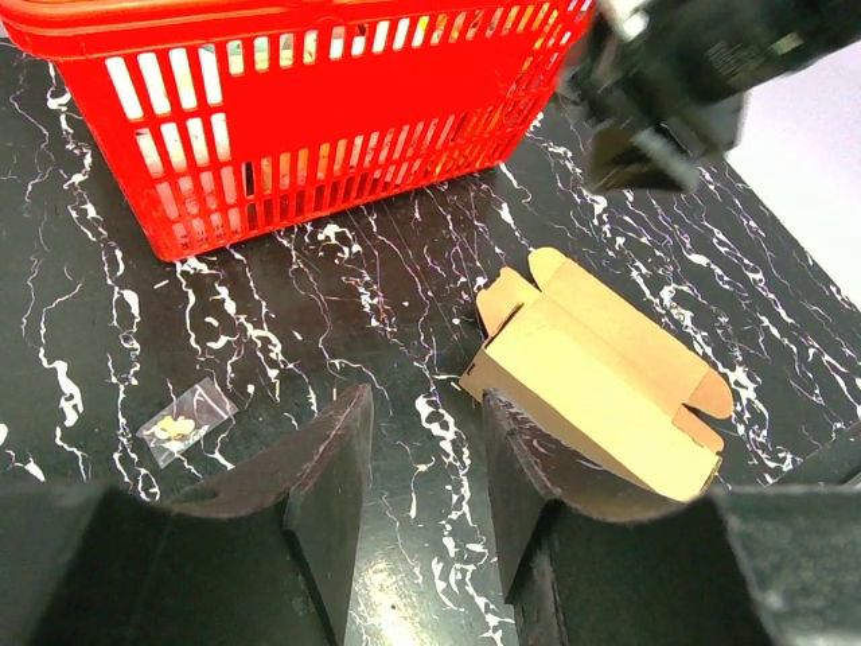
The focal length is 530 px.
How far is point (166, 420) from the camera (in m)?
0.38
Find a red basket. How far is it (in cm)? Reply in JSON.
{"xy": [244, 117], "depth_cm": 33.6}
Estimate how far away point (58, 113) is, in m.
0.49
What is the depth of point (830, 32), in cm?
19.5
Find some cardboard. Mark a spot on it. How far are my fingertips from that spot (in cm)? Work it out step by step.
Where the fingertips would meet: at (425, 396), depth ≈ 14.9 cm
Cardboard: at (593, 370), depth ≈ 37.6 cm
Ahead = object depth - fingertip depth = 37.6 - 14.9 = 22.7 cm
Right of the fingertips ≈ 11.8 cm
Down from the fingertips ≈ 1.1 cm
Total distance = √(ahead² + right² + down²) = √(22.7² + 11.8² + 1.1²) = 25.6 cm
